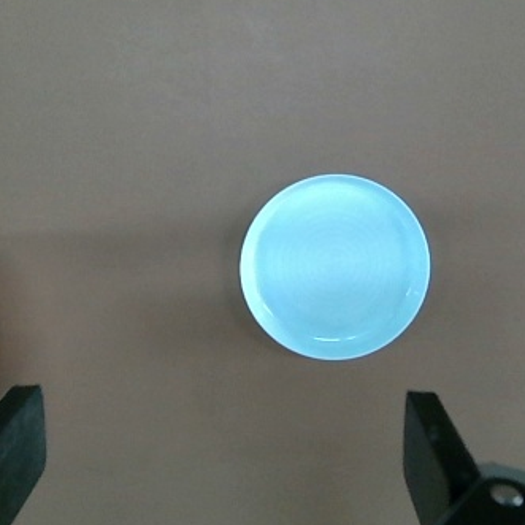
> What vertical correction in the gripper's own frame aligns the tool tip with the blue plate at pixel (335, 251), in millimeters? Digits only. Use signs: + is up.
-60
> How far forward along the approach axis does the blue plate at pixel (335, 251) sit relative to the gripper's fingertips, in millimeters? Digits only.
438
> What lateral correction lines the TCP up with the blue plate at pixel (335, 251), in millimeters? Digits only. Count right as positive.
+79
